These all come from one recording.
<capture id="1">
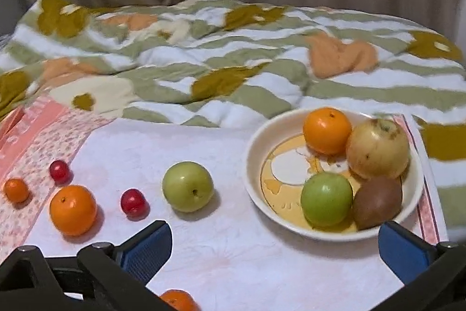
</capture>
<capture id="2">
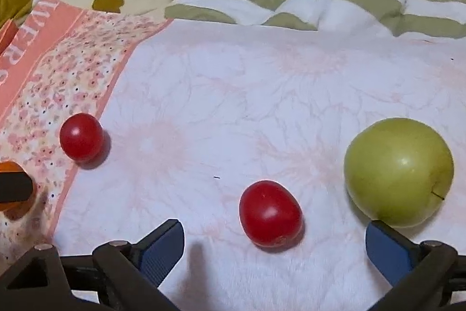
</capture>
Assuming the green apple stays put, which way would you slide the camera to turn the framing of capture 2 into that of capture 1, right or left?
Right.
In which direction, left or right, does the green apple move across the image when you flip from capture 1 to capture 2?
Right.
